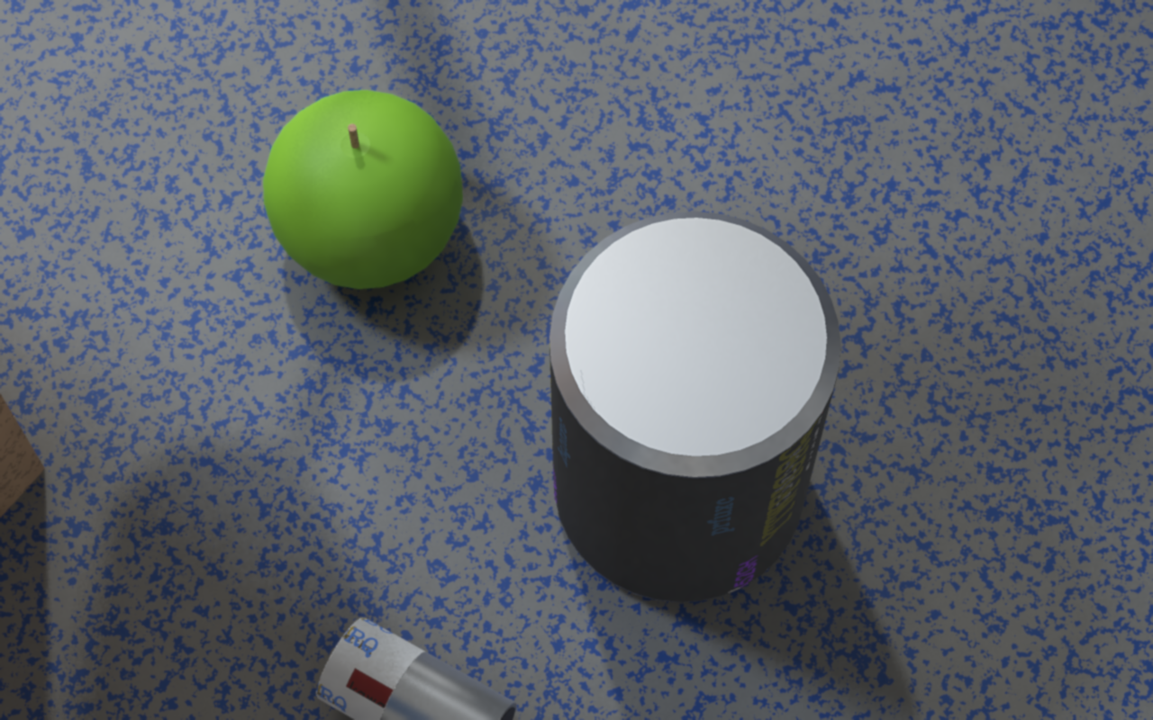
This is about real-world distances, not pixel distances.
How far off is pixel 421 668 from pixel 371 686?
0.047ft

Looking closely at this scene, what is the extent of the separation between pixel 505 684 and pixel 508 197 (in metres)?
0.157

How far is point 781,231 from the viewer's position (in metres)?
0.717

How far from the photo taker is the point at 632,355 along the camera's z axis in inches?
22.82

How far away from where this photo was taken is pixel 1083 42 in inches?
29.29

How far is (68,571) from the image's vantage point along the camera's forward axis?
2.206 ft

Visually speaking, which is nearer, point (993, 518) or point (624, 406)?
point (624, 406)

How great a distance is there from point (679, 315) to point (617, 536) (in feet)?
0.246

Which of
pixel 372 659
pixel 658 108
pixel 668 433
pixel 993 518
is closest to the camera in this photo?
pixel 668 433

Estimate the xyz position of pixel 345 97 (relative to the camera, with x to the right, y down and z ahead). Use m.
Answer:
(-0.068, -0.077, 0.679)

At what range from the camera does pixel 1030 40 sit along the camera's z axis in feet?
2.442

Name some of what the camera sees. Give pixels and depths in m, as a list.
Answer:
- can (688, 402): 0.574 m

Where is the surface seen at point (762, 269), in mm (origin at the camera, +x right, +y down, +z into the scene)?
(48, -23, 589)

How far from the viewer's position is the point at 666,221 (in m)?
0.595

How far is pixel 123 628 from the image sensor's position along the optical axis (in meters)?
0.665

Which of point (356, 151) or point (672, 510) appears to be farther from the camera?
point (356, 151)

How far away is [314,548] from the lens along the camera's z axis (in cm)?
67.5

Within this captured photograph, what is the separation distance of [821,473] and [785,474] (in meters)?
0.093
